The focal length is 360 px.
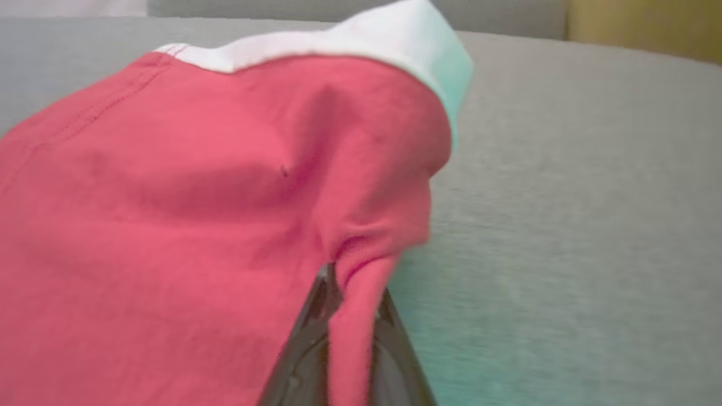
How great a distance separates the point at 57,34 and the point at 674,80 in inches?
18.24

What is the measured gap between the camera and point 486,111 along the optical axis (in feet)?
0.71

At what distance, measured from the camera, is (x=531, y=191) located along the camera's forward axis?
17.6 centimetres

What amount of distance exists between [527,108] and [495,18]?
0.31m

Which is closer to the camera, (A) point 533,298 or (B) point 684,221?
(A) point 533,298

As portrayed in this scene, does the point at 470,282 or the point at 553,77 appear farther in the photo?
the point at 553,77

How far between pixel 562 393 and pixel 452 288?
0.167 feet

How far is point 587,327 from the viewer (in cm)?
13.4

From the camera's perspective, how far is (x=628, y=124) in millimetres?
217

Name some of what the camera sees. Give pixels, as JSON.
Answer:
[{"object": "garment", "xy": [168, 230]}]

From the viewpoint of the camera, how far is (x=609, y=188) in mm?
181

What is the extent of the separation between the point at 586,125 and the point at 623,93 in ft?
0.18

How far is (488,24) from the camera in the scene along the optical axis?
472mm

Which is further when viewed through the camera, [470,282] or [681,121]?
[681,121]

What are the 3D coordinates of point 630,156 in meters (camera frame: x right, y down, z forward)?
(0.142, -0.024, 0.197)

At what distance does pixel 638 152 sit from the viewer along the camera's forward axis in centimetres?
20.0

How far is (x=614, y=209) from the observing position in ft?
0.56

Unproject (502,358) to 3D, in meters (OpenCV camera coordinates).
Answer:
(0.051, 0.056, 0.125)
